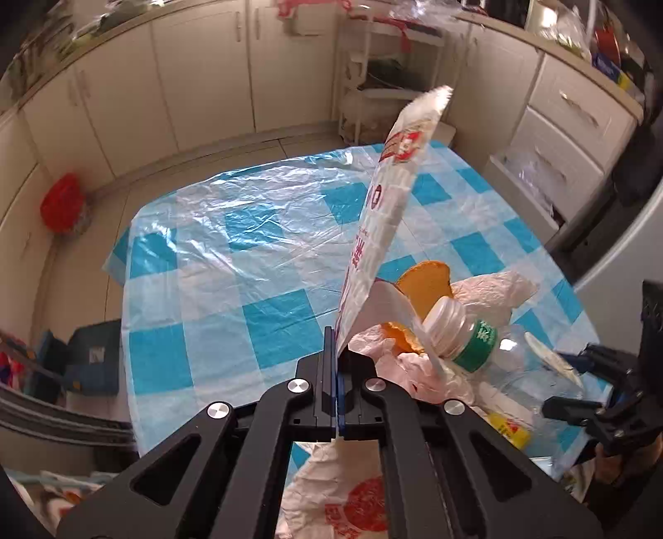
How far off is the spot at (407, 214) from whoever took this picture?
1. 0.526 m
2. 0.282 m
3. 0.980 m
2. 0.282 m
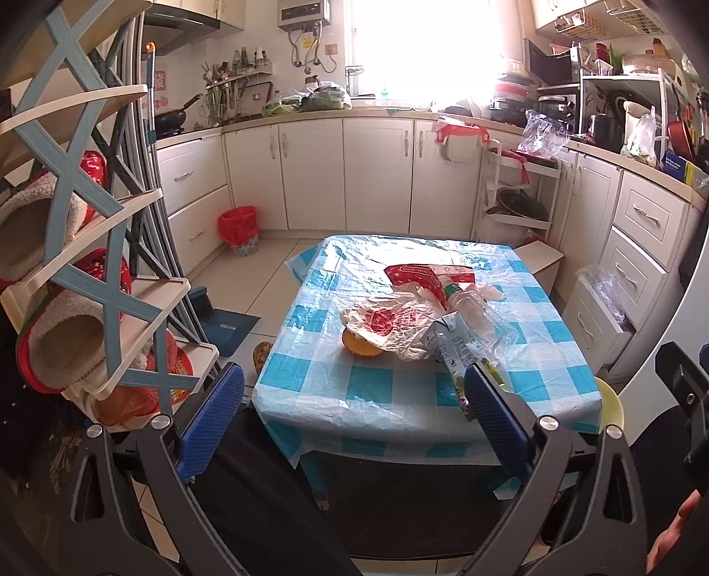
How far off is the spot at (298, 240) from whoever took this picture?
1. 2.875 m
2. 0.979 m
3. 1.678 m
3. 1.678 m
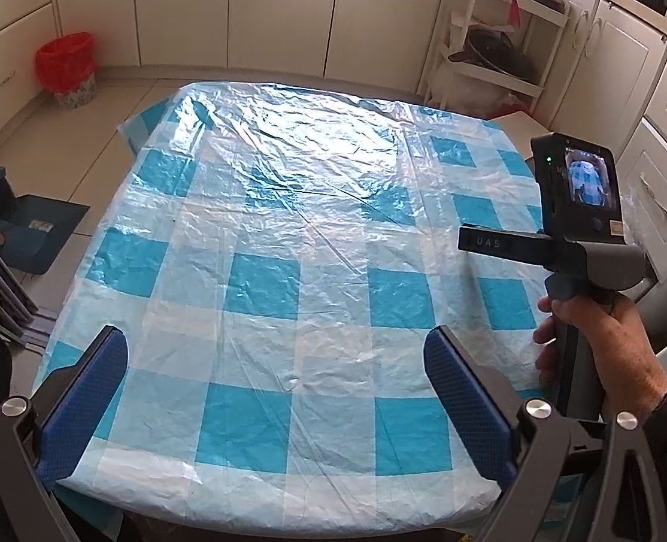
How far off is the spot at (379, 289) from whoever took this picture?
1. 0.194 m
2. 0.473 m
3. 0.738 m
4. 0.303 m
4. 0.303 m
